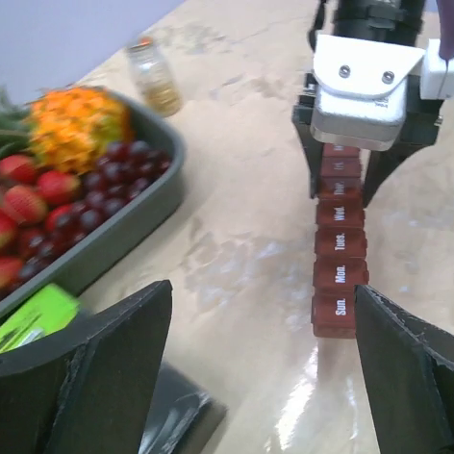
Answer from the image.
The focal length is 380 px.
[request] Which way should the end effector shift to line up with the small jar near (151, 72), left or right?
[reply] left
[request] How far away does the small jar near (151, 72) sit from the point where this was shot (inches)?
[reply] 18.9 in
